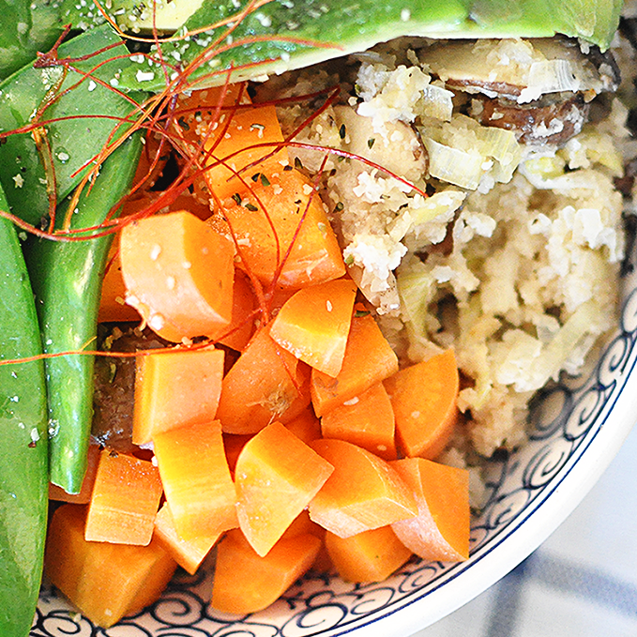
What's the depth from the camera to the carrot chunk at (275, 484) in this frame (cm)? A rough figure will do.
20 centimeters
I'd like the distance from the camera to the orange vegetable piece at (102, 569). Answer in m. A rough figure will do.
0.21 meters
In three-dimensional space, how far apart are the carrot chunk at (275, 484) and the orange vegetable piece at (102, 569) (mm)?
33 millimeters
